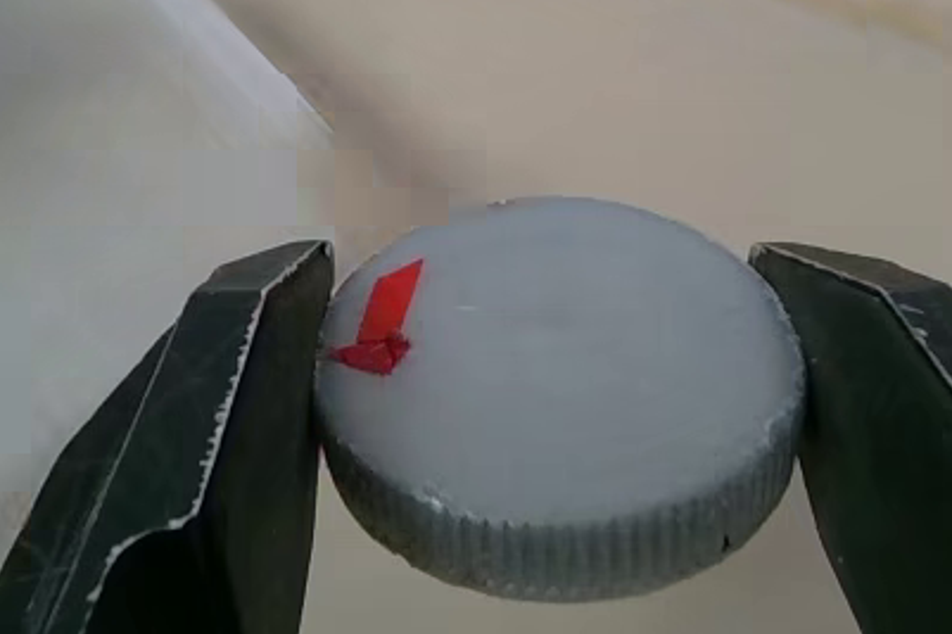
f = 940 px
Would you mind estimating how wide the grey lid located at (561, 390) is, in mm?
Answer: It measures about 43 millimeters.
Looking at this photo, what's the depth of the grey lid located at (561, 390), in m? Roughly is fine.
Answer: It's roughly 0.08 meters from the lens.
